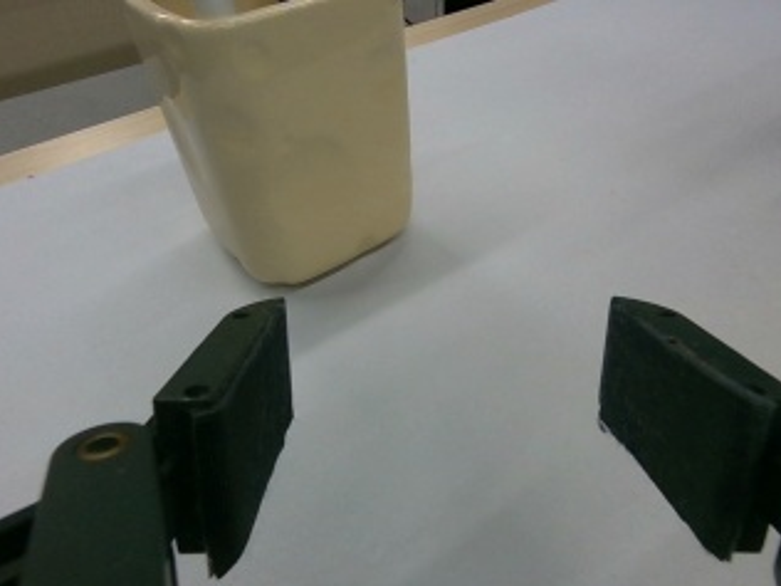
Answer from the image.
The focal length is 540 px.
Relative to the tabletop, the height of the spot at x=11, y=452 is 0.000 m.
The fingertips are 0.075 m off the tabletop.
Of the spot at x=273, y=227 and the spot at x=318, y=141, the spot at x=318, y=141 is higher.
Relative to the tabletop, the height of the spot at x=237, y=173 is 0.063 m.
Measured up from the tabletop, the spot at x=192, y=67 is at 0.100 m.
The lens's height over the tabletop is 0.159 m.
